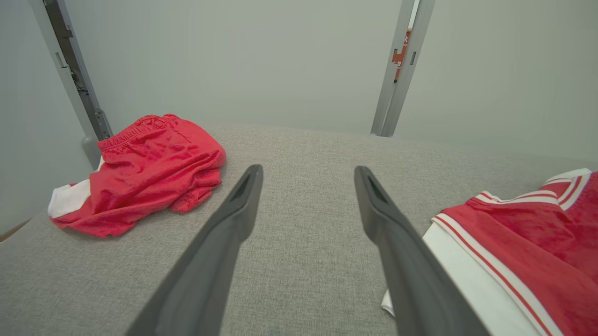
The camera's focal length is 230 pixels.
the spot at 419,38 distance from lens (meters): 0.589
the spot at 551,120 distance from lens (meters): 0.656
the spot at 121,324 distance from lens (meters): 0.158
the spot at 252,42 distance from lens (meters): 0.632
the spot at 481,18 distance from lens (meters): 0.547
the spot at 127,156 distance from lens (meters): 0.290
